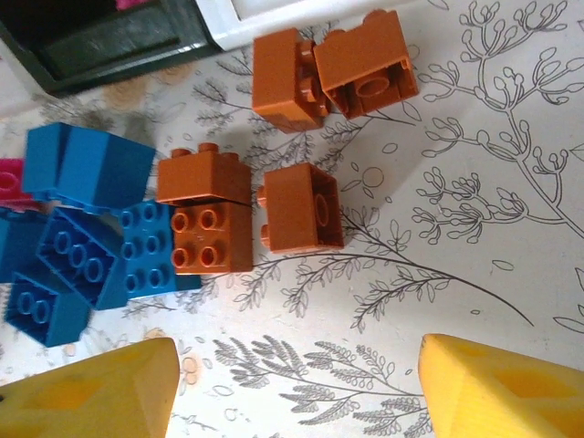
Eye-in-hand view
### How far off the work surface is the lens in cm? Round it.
15

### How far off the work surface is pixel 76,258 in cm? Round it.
2

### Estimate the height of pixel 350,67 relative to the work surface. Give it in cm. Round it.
3

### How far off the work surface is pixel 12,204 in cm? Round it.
2

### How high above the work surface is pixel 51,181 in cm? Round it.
3

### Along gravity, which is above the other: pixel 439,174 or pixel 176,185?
pixel 176,185

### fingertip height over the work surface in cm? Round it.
6

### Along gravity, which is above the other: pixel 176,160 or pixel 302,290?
pixel 176,160

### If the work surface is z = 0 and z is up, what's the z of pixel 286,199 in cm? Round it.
3

